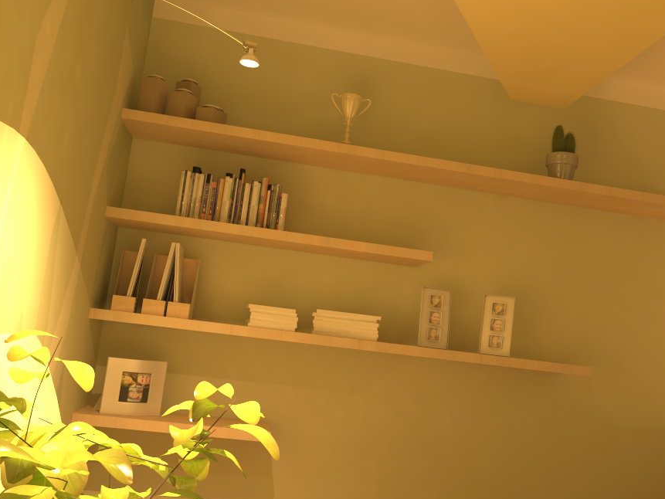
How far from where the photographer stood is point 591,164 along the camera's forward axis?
3.34m

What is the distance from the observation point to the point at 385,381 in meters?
3.08

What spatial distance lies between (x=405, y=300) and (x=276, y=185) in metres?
0.80

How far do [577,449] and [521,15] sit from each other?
198 cm

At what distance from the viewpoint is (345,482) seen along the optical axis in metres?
3.01

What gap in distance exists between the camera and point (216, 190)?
2.86 m

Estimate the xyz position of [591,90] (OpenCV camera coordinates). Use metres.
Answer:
(1.29, -0.79, 3.38)

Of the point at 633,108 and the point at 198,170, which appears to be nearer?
the point at 198,170

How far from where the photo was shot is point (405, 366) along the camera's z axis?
310 centimetres

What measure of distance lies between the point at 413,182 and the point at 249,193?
80 cm

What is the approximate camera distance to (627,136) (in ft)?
11.1

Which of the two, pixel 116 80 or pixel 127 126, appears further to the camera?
pixel 127 126

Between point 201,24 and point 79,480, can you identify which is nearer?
point 79,480

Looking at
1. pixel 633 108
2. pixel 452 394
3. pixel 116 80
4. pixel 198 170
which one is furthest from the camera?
pixel 633 108

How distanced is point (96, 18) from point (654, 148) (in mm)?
2652

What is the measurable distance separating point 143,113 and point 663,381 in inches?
106

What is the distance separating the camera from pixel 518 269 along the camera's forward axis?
10.6ft

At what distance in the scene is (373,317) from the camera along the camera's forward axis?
2850 mm

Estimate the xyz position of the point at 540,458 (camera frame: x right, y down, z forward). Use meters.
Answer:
(0.96, 0.97, 3.14)

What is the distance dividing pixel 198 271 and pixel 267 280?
0.32 metres

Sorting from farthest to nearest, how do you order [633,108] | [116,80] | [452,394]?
1. [633,108]
2. [452,394]
3. [116,80]

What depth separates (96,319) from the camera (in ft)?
9.19

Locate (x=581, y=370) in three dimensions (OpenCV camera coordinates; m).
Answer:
(1.07, 0.52, 2.90)
